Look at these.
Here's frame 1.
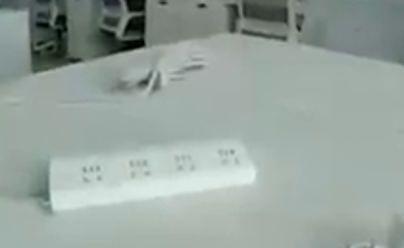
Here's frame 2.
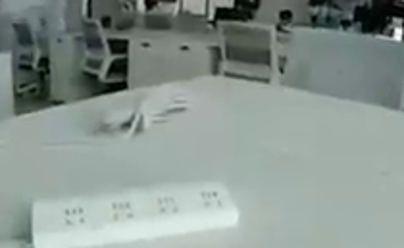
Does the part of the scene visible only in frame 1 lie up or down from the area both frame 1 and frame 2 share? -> down
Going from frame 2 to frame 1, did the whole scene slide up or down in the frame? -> up
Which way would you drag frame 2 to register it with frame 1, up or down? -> up
